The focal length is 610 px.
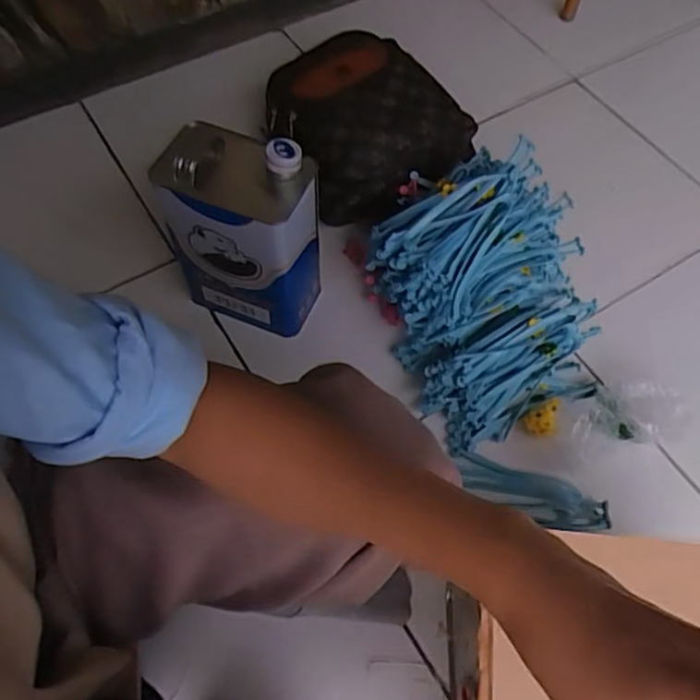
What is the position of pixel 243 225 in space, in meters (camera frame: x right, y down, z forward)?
(-0.113, -0.131, 0.640)

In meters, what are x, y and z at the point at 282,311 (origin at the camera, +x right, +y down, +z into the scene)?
(-0.090, -0.051, 0.801)

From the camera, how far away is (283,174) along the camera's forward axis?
0.637 metres

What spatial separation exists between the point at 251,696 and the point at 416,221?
22.15 inches

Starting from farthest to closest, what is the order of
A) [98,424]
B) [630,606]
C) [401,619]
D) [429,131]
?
[429,131] > [401,619] > [98,424] > [630,606]

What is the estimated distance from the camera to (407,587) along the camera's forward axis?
66.3 centimetres

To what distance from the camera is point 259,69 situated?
1048 mm

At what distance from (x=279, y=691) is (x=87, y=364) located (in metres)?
0.507

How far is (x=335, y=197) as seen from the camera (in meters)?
0.841

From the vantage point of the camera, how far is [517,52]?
3.451ft

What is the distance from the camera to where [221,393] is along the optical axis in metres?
0.326

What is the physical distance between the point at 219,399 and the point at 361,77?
25.52 inches

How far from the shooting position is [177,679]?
25.12 inches

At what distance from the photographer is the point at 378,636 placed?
2.151 ft

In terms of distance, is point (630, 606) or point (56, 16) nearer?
point (630, 606)

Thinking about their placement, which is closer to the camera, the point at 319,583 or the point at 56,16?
the point at 319,583

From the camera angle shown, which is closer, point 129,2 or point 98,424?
point 98,424

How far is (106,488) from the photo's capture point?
0.393 meters

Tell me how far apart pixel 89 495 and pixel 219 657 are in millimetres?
346

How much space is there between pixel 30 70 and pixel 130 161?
7.40 inches

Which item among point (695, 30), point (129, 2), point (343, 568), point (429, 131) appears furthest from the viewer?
point (695, 30)

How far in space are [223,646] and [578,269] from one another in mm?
674

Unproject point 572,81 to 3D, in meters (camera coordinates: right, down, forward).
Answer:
(0.391, -0.472, 1.066)
